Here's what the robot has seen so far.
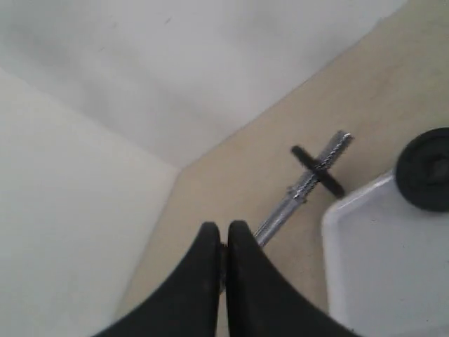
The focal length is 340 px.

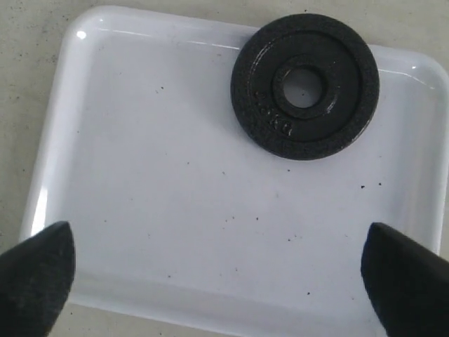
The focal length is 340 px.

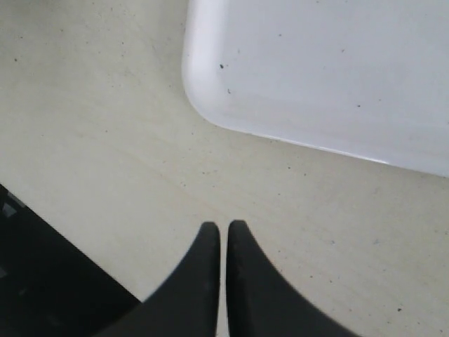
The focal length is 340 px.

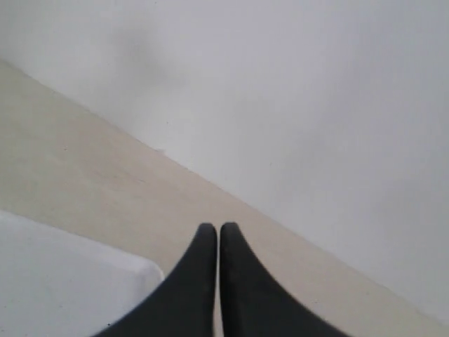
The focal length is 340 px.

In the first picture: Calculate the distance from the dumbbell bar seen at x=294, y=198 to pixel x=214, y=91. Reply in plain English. About 0.468 m apart.
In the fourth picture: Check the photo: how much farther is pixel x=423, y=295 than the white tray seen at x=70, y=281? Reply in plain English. Approximately 0.312 m.
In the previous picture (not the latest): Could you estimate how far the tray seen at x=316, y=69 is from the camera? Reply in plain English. That's 0.172 m.
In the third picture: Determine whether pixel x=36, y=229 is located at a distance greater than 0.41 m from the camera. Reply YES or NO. NO
